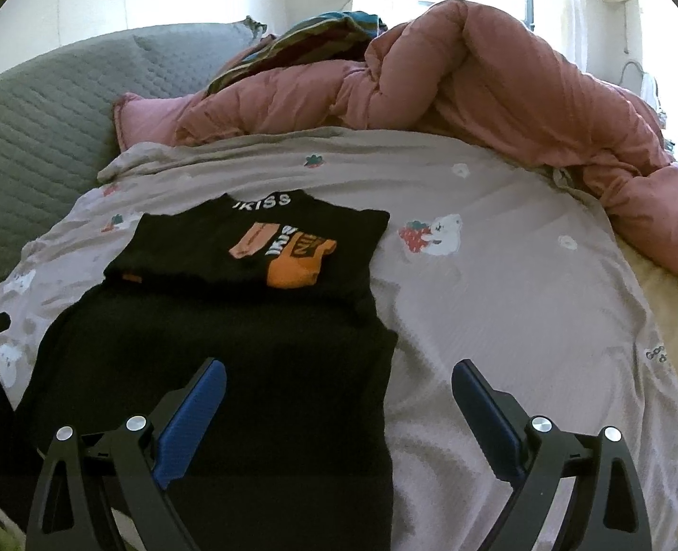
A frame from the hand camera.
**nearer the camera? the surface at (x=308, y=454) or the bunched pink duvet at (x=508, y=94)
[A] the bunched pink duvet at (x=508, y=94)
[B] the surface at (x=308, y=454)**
[B]

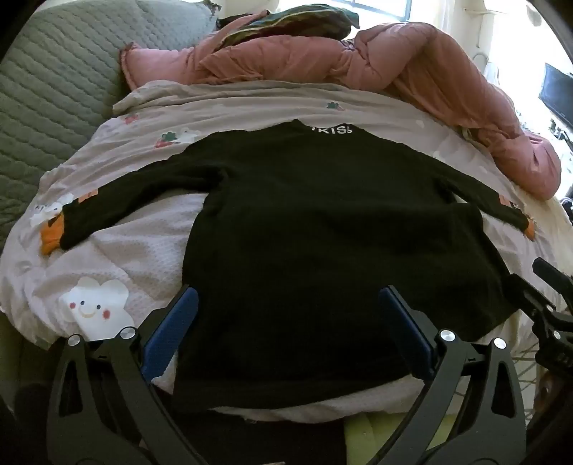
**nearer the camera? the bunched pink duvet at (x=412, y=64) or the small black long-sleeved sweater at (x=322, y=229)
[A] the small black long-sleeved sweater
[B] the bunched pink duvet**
[A]

